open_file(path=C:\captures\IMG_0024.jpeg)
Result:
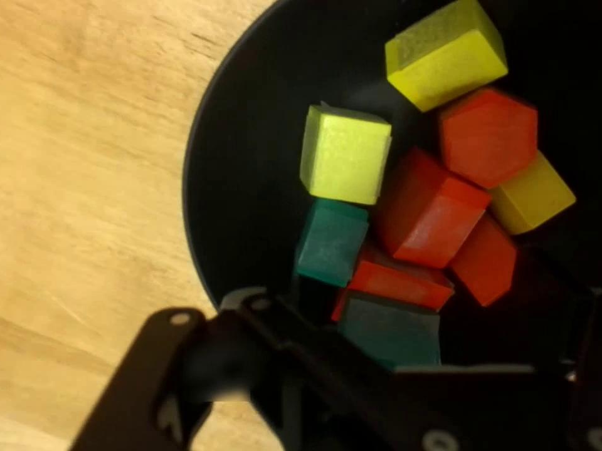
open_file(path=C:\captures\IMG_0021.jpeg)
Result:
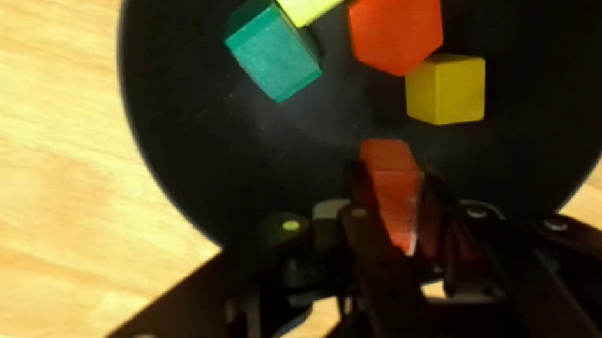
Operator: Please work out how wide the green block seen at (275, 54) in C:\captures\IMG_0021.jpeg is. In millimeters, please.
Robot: 33 millimeters.
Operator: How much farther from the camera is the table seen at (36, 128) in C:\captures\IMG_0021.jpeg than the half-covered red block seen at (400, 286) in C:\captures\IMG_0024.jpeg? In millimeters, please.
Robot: 49 millimeters.
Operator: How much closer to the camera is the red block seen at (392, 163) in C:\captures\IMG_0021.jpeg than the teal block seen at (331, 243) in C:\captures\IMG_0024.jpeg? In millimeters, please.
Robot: 29 millimeters.
